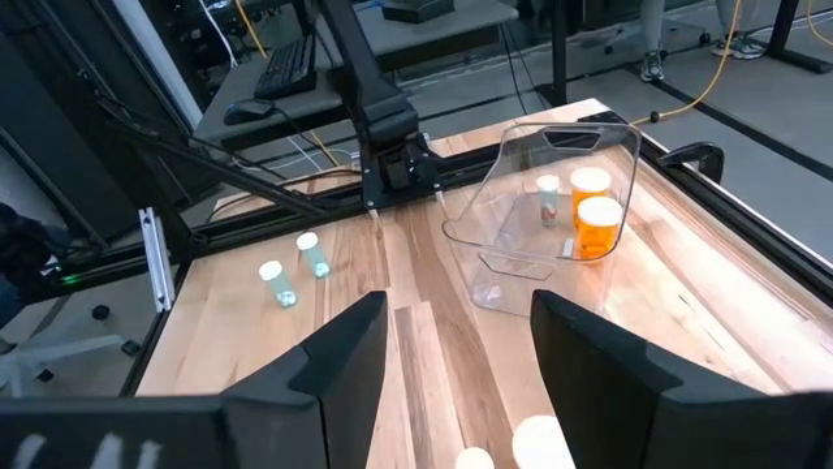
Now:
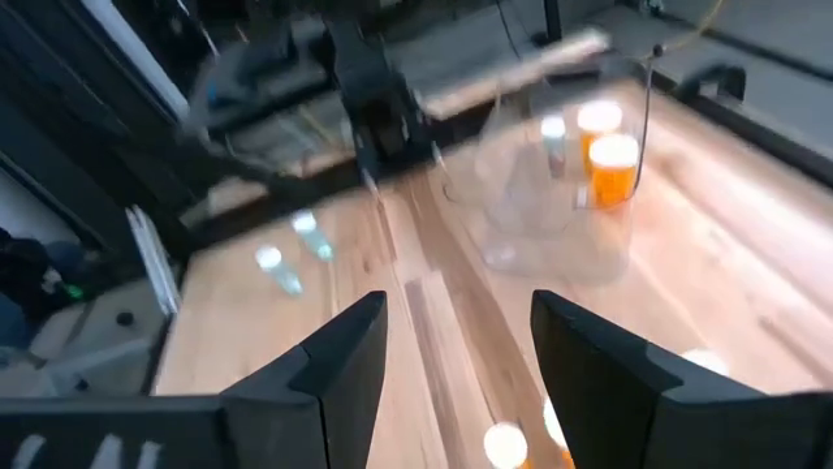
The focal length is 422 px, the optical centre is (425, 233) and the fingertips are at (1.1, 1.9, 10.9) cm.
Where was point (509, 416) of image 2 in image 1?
[480, 443]
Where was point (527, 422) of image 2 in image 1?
[496, 450]
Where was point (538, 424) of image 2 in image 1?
[506, 451]
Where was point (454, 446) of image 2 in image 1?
[426, 467]
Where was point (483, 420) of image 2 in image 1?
[456, 445]
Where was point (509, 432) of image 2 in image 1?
[479, 456]
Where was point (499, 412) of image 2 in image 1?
[471, 439]
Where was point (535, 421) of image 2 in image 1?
[504, 449]
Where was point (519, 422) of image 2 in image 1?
[489, 450]
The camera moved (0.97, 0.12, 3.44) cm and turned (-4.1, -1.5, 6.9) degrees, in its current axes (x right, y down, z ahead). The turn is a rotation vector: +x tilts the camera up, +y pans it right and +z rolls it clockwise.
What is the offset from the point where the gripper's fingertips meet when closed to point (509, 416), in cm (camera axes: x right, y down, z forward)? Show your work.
Same point in image 1: (480, 443)
Lens distortion: small, but the point shifts too little to triangulate reliably
Depth by eye ≈ 33.5 cm
Right of the camera = (x − centre x) × depth / focal length = (509 − 425) × 33.5 / 422 = 6.7 cm
Down from the camera = (y − centre y) × depth / focal length = (416 − 233) × 33.5 / 422 = 14.5 cm
Offset = (right, down, depth) − fingertips = (6.7, 14.5, 33.5) − (1.1, 1.9, 10.9) = (5.6, 12.6, 22.6) cm
Between the fingers? no
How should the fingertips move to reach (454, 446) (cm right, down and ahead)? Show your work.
Same point in image 1: (426, 467)
Lens distortion: small
With the camera's turn undone = (426, 467) rotated by (4.1, 1.5, -6.9) degrees = (462, 427)
Parallax in y = 427 − 446 = -19 px
Pixels from centre = 427 − 233 = 194 px
Depth = (focal length × move down − pixels from centre × move ahead) / parallax = (422 × 0.12 − 194 × 3.44) / (-19) = (50.64 − 667.36) / (-19) = -616.72 / (-19) = 32.5 cm
Right of the camera = (x − centre x) × depth / focal length = (454 − 425) × 32.5 / 422 = 2.2 cm
Down from the camera = (y − centre y) × depth / focal length = (446 − 233) × 32.5 / 422 = 16.4 cm
Offset = (right, down, depth) − fingertips = (2.2, 16.4, 32.5) − (1.1, 1.9, 10.9) = (1.1, 14.5, 21.6) cm
Between the fingers? no
